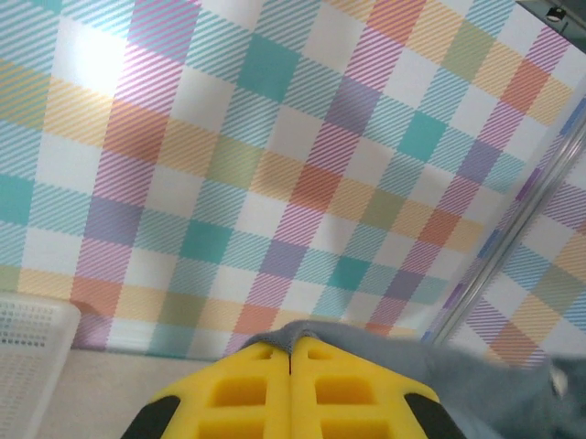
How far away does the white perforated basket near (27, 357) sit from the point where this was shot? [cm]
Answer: About 66.5 cm from the camera.
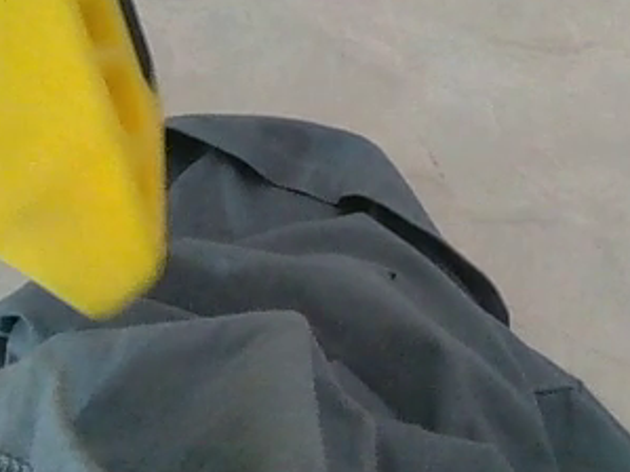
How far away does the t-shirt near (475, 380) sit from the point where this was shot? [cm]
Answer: About 29.7 cm from the camera.
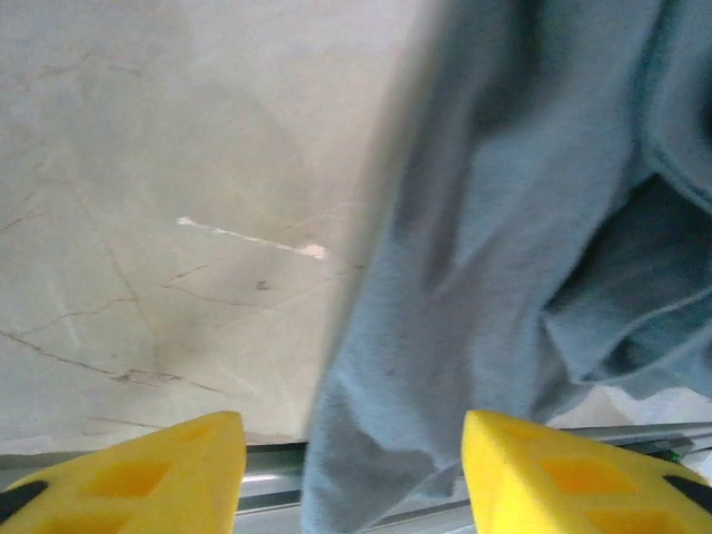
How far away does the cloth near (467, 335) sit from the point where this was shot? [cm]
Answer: About 14.9 cm from the camera.
